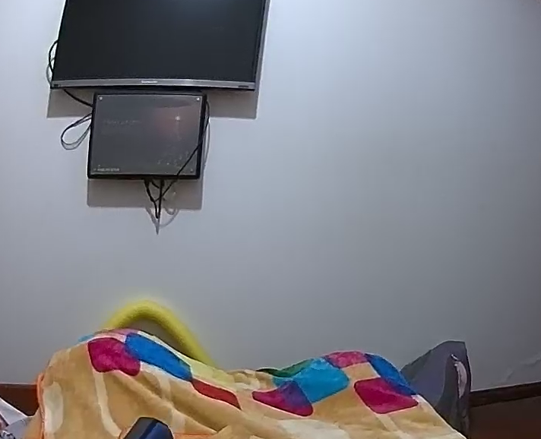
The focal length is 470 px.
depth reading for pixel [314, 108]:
1.66 metres
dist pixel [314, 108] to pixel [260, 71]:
0.24 metres
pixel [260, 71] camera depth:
1.62 metres
